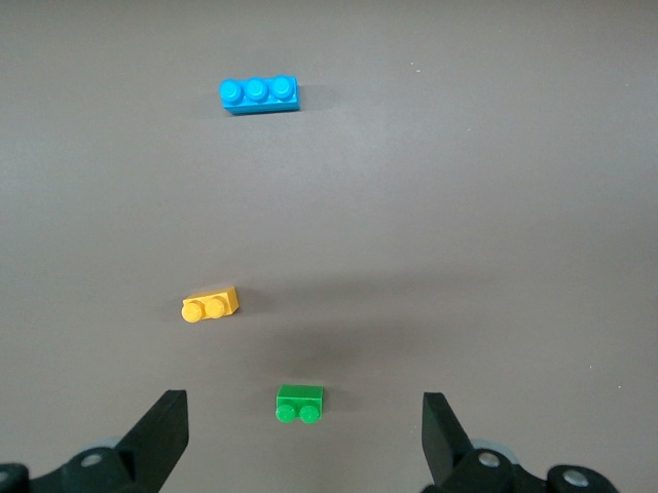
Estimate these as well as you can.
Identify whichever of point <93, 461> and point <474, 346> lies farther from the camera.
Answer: point <474, 346>
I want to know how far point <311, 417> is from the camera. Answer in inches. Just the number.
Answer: 21.0
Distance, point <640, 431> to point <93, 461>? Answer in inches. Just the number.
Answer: 28.9
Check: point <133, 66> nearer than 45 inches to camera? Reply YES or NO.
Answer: YES
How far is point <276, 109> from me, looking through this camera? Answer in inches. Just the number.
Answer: 20.7
